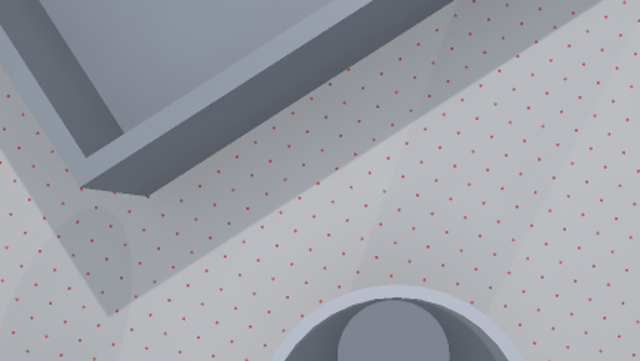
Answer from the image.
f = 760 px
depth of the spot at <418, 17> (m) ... 0.27
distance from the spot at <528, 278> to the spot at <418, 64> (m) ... 0.09
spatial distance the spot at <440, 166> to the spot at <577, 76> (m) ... 0.06
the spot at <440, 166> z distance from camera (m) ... 0.28
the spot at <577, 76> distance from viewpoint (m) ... 0.27
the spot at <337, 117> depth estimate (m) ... 0.28
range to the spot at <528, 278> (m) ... 0.27
